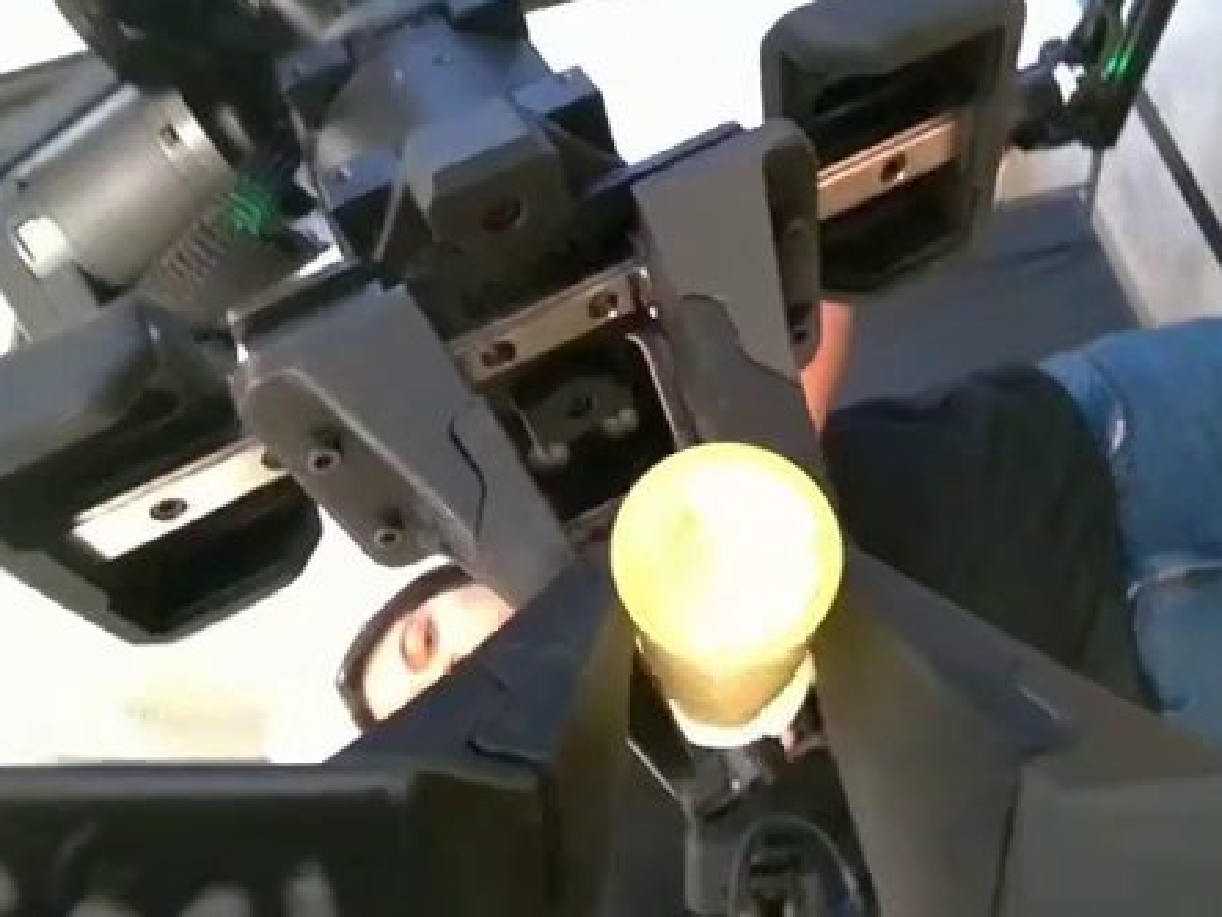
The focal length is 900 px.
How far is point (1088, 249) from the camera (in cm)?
255.0
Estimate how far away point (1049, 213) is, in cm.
264.1
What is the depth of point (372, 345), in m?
0.14
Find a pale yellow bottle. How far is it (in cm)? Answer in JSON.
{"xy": [725, 530], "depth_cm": 8.8}
